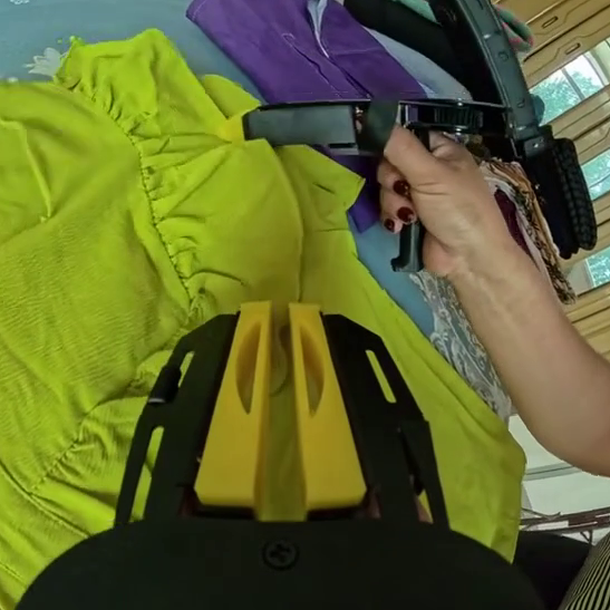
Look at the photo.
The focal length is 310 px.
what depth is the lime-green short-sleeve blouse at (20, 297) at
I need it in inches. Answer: 4.3 inches
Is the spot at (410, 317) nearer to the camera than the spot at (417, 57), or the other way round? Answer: The spot at (410, 317)
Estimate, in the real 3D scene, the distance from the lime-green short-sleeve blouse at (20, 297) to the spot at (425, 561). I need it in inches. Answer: 6.9 inches
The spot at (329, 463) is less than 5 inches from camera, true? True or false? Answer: True
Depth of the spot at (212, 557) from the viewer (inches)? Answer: 1.7 inches
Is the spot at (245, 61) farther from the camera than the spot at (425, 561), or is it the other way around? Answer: The spot at (245, 61)
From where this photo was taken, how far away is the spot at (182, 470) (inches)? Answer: 2.4 inches
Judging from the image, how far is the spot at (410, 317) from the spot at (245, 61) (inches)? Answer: 13.8 inches
